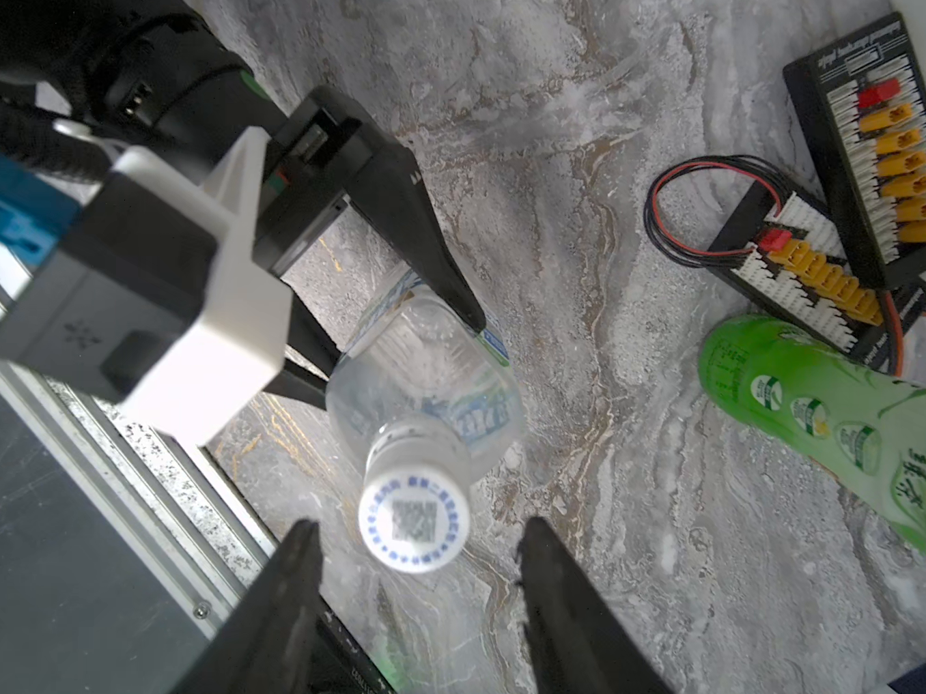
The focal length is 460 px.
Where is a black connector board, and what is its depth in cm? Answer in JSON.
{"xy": [856, 87], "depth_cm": 27.3}
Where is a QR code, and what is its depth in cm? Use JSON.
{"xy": [414, 514], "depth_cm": 10.9}
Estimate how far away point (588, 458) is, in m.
0.34
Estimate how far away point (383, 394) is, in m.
0.16
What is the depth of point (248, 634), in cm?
6.4
